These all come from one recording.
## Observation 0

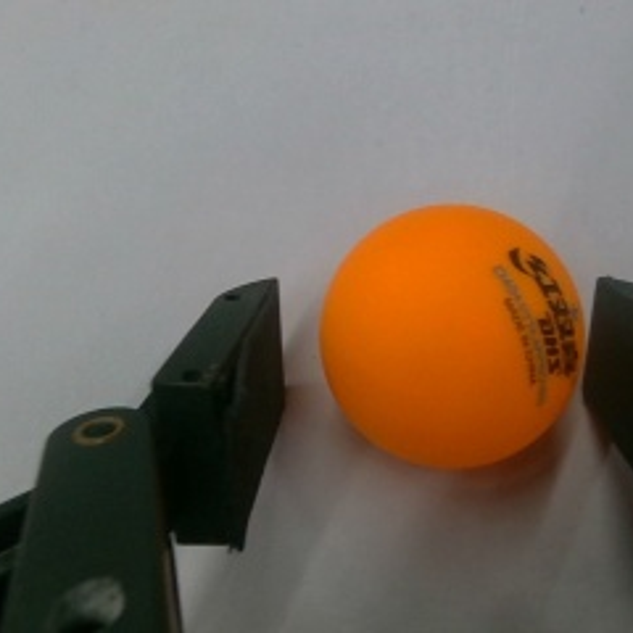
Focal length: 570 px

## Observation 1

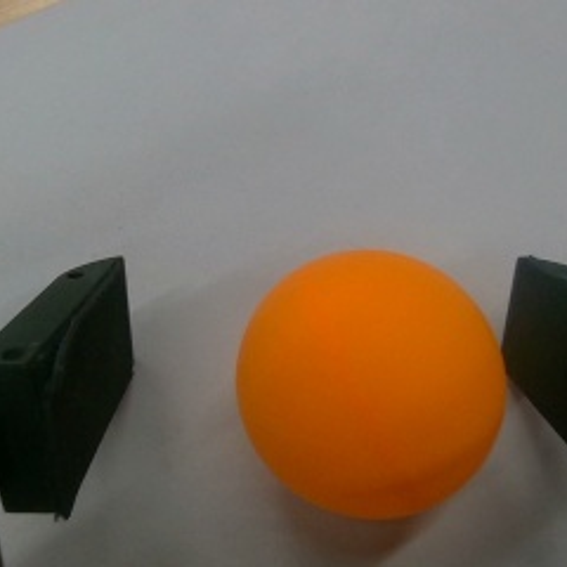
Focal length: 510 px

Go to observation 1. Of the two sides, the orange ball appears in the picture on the right.
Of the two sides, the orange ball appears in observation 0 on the right.
